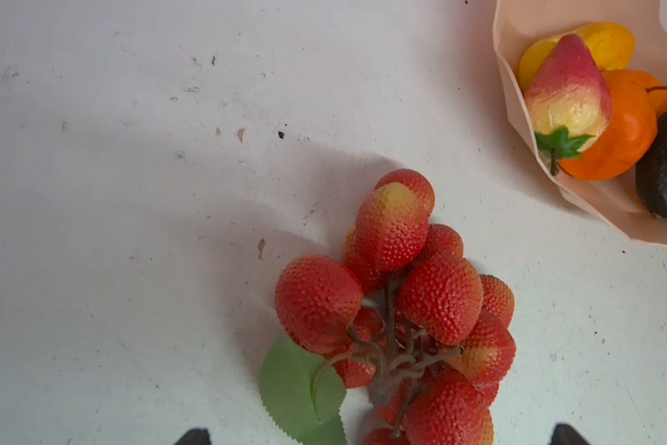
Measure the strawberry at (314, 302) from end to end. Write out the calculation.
Physical size ≈ 3.5 cm
Endpoints: (275, 290), (355, 315)
Size in the image = √((355 − 275)² + (315 − 290)²) = 84 px
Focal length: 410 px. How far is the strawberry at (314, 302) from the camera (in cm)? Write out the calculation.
Distance = focal length × physical size / size in the image = 410 × 3.5 / 84 = 17.1 cm
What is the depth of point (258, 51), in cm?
26.0
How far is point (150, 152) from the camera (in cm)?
21.9
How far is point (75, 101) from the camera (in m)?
0.210
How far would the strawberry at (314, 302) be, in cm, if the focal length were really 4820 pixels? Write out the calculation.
Distance = focal length × physical size / size in the image = 4820 × 3.5 / 84 = 200.8 cm
